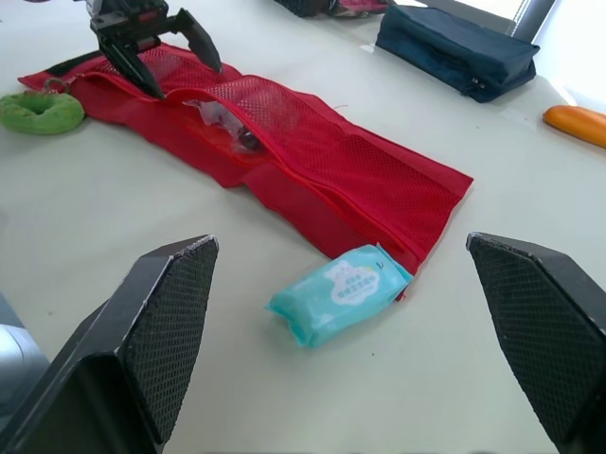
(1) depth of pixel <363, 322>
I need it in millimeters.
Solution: ~265 millimeters
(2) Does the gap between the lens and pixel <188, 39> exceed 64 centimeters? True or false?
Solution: false
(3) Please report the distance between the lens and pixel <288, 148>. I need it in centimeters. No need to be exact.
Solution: ~38 centimeters
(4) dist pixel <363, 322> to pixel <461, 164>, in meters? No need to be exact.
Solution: ~0.25 meters
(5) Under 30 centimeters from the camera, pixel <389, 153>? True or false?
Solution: false
